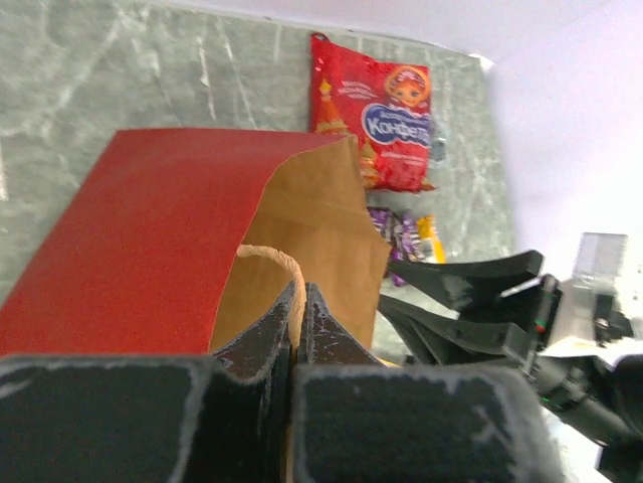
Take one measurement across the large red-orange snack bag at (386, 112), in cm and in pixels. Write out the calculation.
Physical size ≈ 17.9 cm
Opposite edges: (311, 112), (429, 112)
Apparent size = 429 - 311 = 118 px
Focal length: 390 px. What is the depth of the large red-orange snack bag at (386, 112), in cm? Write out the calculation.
Depth = focal length · physical size / apparent size = 390 · 17.9 / 118 = 59.2 cm
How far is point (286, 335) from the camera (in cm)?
9.5
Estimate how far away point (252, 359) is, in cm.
8.0
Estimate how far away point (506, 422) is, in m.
0.032
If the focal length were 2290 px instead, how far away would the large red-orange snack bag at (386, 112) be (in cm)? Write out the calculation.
Depth = focal length · physical size / apparent size = 2290 · 17.9 / 118 = 347.4 cm
